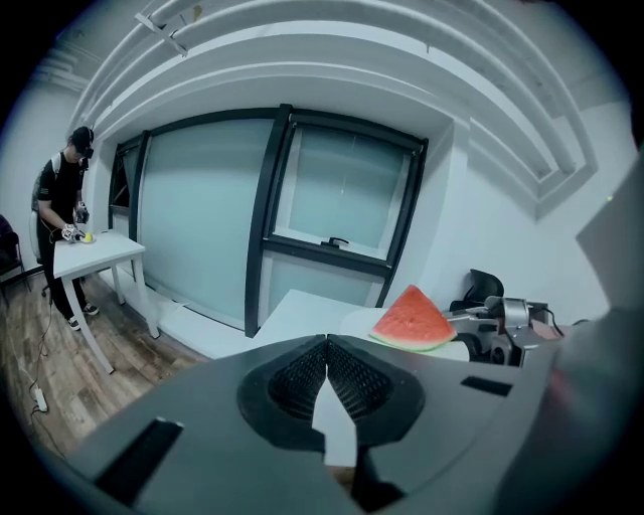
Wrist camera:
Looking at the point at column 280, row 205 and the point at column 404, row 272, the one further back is the point at column 280, row 205.
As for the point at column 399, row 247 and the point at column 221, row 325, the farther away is the point at column 221, row 325.
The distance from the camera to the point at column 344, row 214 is 91.5 cm.
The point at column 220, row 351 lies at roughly 87.3 cm from the camera.
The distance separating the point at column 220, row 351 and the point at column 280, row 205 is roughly 111.9 cm.
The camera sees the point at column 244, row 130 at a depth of 80.5 cm.
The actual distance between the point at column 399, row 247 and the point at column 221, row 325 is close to 149.0 cm.
